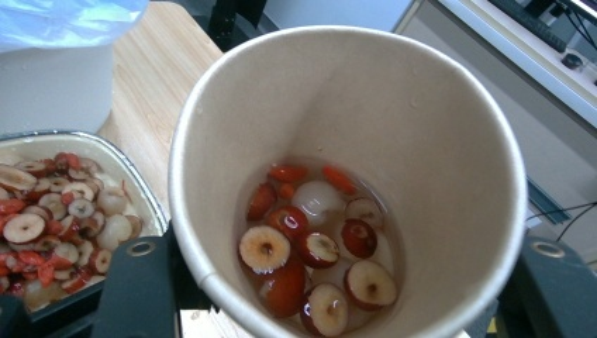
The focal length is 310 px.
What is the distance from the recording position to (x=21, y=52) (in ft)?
0.70

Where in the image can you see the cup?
(394, 127)

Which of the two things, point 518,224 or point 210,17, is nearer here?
point 518,224

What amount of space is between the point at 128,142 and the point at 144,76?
0.13 meters

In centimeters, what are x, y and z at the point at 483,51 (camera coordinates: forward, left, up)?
(114.3, -70.3, 44.6)

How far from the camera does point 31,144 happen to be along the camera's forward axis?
20.5 centimetres

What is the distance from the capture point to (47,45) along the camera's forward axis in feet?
0.62

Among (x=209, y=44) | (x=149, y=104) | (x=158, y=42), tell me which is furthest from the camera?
(x=209, y=44)

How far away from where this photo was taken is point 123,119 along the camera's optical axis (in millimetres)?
393

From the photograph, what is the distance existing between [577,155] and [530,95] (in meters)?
0.26

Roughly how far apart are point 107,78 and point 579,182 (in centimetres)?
142.5

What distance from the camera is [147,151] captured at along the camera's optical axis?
1.246 feet

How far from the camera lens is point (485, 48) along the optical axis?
1.14 meters

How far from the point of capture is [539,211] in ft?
3.90

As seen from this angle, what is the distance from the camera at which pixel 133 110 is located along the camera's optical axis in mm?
407

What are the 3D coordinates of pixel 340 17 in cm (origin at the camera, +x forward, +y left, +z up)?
(149.2, -21.0, 74.6)

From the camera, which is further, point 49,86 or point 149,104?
point 149,104

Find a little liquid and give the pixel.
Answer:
(314, 247)

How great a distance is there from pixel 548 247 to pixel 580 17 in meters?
1.90
